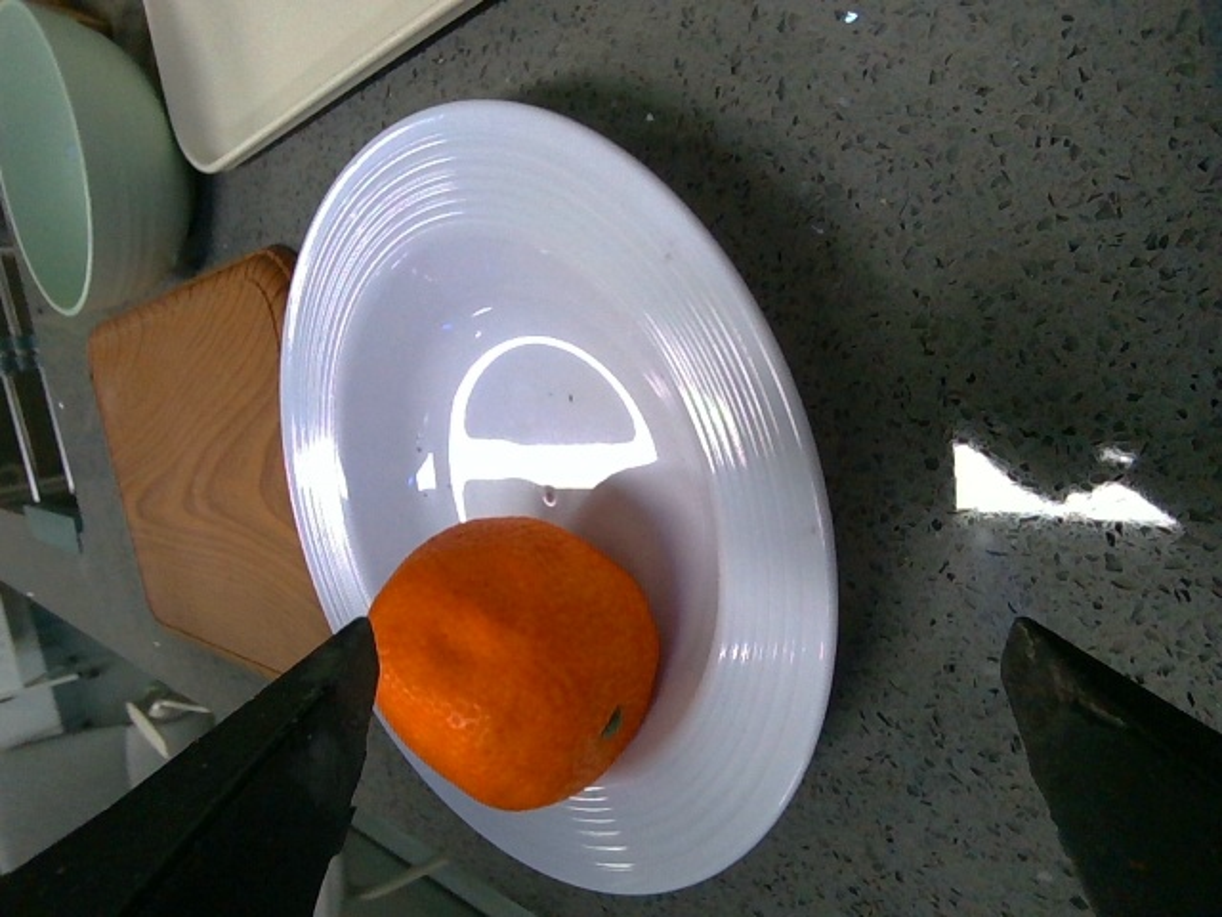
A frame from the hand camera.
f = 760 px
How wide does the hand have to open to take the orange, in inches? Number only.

2.9

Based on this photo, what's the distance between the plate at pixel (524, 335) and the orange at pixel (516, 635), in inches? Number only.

3.7

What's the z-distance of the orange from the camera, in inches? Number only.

6.7

